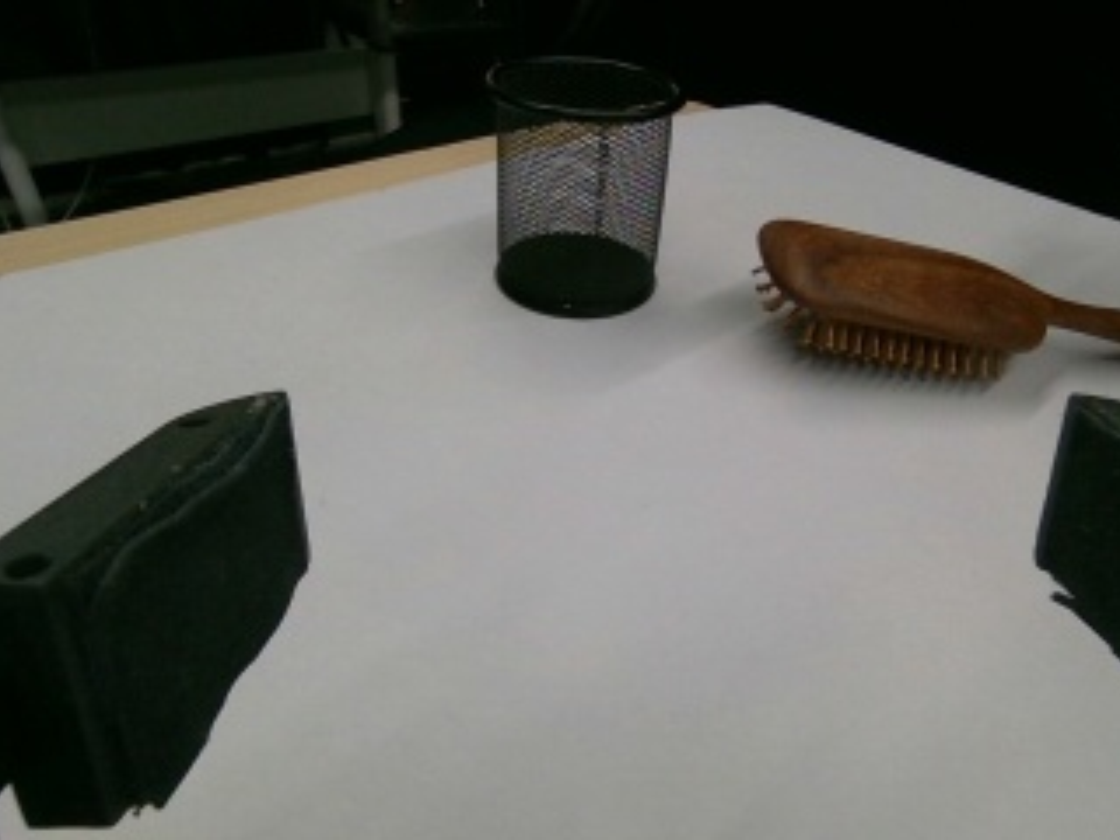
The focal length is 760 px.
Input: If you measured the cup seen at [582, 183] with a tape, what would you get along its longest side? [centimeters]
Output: I'd put the cup seen at [582, 183] at 12.8 centimeters.
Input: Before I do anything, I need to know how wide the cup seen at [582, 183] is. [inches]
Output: Close to 3.0 inches.
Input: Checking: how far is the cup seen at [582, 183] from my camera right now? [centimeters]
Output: It's 32.8 centimeters away.
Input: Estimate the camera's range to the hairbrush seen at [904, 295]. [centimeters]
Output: 32.2 centimeters.
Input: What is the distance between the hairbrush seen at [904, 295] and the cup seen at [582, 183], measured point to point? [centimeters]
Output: Roughly 14.6 centimeters.
